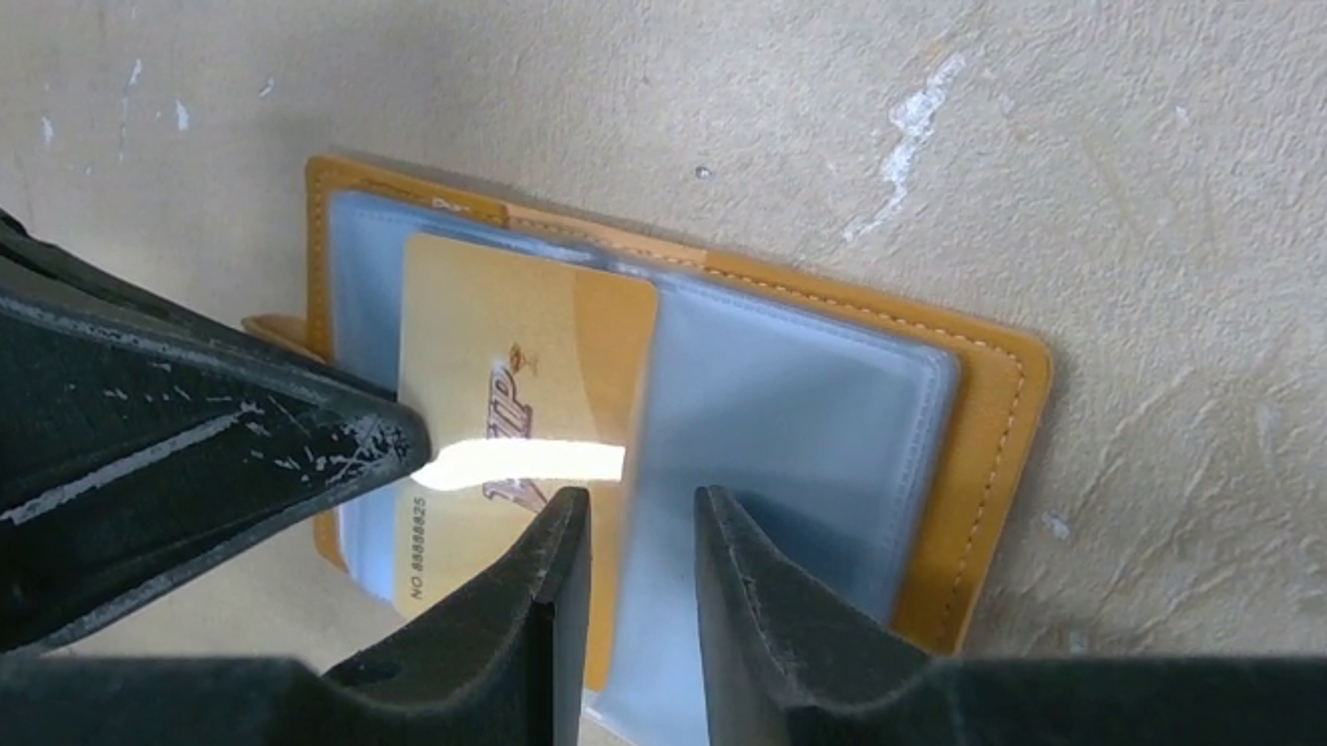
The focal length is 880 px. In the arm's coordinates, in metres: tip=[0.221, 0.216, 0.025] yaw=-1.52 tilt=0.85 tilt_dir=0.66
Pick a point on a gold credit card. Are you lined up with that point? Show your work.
Gold credit card: pixel (525, 334)
Going straight down, the gripper lands at: (667, 491)
Gap right in the image ≈ -0.028 m
Gap up in the image ≈ 0.026 m
Image right, in the arm's axes = (cos(yaw), sin(yaw)) = (cos(-1.52), sin(-1.52)) = (0.051, -0.999)
Image up, in the arm's axes = (-sin(yaw), cos(yaw)) = (0.999, 0.051)
Move = gap right * image right + gap up * image up = -0.028 * (0.051, -0.999) + 0.026 * (0.999, 0.051) = (0.025, 0.029) m
Target = tip + move = (0.221, 0.216) + (0.025, 0.029) = (0.246, 0.245) m
Distance to move = sqrt(0.025^2 + 0.029^2) = 0.038 m
Lined up (within 0.02 m)? 0.038 >= 0.02, so no
